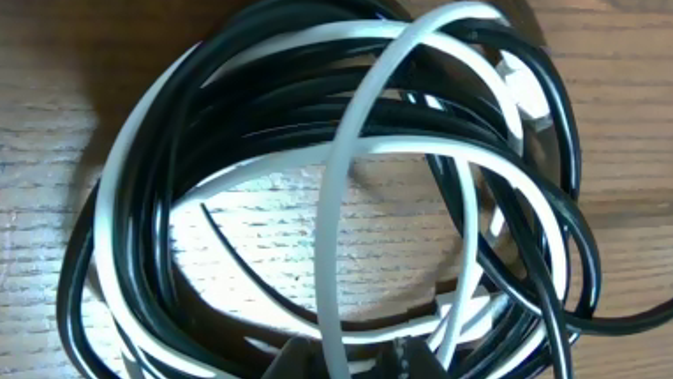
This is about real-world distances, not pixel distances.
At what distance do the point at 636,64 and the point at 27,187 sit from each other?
0.14m

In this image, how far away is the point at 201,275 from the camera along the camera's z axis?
130 millimetres

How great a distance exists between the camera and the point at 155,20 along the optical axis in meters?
0.10

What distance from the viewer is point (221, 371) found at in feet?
0.42

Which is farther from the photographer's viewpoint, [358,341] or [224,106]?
[358,341]

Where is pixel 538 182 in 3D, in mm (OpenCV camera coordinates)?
(44, -2, 122)

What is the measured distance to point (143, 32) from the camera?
0.10 meters

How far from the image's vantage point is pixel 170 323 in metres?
0.12

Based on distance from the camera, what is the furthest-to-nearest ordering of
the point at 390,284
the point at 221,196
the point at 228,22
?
the point at 390,284, the point at 221,196, the point at 228,22

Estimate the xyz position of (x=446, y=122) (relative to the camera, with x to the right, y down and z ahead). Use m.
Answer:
(0.022, -0.014, 0.115)

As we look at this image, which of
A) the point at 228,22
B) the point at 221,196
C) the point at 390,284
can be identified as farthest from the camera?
the point at 390,284

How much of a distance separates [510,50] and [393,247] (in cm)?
5.5

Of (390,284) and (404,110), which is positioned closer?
(404,110)

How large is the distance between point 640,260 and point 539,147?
0.06 m

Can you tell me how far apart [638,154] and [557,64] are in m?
0.04

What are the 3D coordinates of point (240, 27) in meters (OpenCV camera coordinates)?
(-0.017, -0.029, 0.102)

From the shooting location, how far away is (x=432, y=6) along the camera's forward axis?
0.380 ft

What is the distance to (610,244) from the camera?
0.16 meters

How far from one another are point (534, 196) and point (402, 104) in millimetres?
35

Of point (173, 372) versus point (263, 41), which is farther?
point (173, 372)

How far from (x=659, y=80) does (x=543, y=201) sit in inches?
2.05

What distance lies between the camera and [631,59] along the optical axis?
0.443 feet

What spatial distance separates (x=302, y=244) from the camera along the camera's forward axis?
0.13 meters
